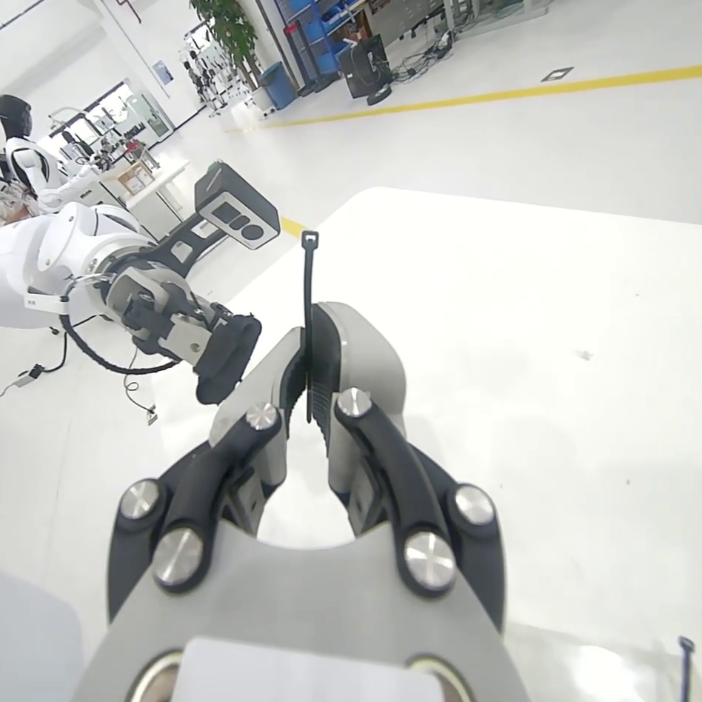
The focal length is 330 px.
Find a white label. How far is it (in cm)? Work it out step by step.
Location: (234, 690)
Edges: (175, 689), (440, 689)
Size in pixels = 440 − 175 = 265 px
Actual size ≈ 3.5 cm
Distance = focal length × actual size ÷ size in pixels = 330 × 3.5 ÷ 265 = 4.4 cm
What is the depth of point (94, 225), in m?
0.307
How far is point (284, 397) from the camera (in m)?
0.097
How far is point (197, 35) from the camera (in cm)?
493.5
